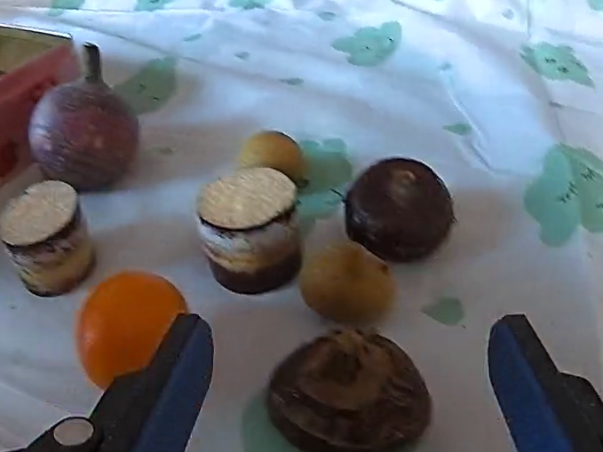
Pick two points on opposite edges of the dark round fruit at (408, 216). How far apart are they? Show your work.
True size ≈ 3.8 cm
Edges: (355, 180), (445, 241)
Size in pixels = sqrt((445 - 355)^2 + (241 - 180)^2) = 109 px
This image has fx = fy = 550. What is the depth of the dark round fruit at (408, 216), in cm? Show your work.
Distance = focal length * true size / size in pixels = 550 * 3.8 / 109 = 19.2 cm
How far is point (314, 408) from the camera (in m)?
0.126
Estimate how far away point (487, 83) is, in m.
0.291
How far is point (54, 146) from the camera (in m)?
0.204
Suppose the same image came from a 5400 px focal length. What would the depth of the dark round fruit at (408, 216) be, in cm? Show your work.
Distance = focal length * true size / size in pixels = 5400 * 3.8 / 109 = 188.3 cm
